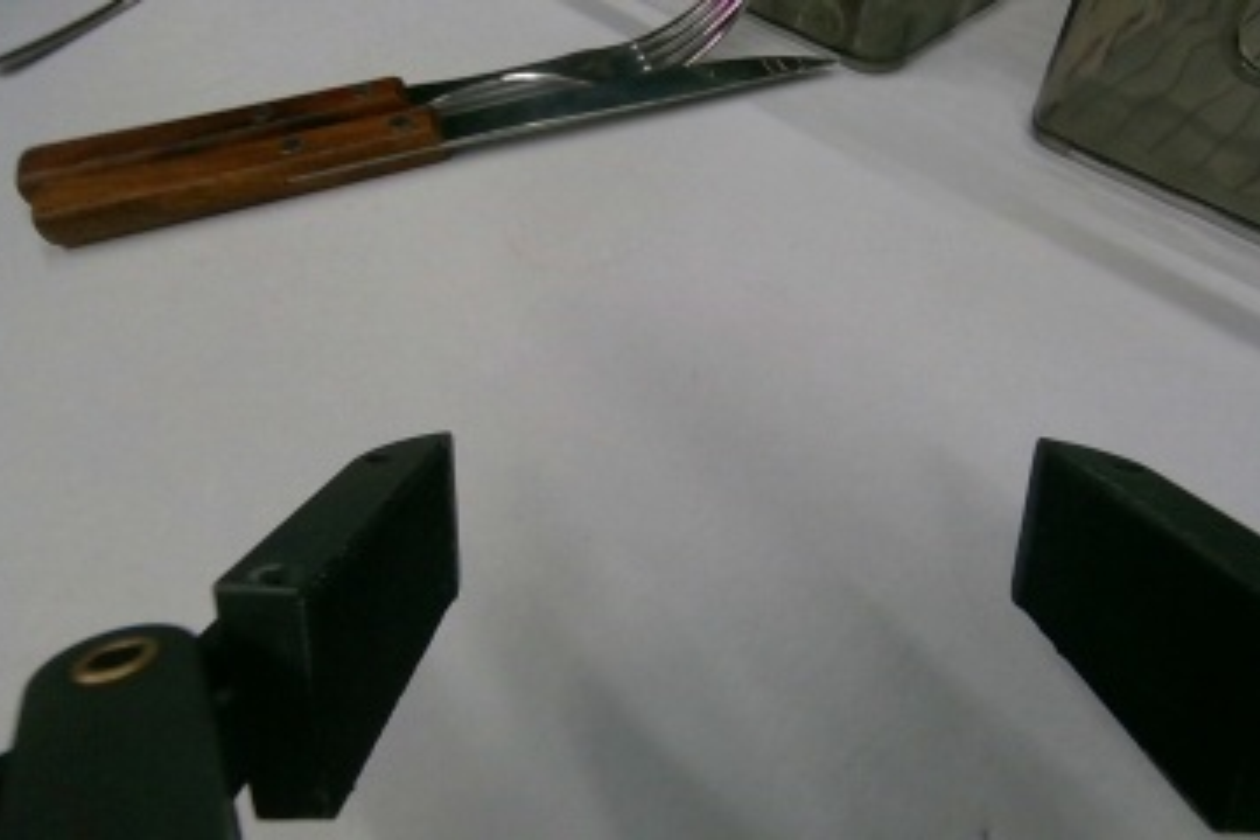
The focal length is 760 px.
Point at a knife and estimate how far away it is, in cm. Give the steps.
Location: (113, 183)
Edge pixels: (29, 202), (739, 59)
Span in pixels = sqrt((739 - 29)^2 + (202 - 59)^2) = 724 px
True span ≈ 18.1 cm
Distance = focal length * true span / span in pixels = 760 * 18.1 / 724 = 19.0 cm
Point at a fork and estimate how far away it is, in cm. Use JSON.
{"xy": [680, 43], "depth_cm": 21.5}
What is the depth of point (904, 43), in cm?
20.7
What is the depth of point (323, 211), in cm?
18.8
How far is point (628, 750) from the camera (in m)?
0.108
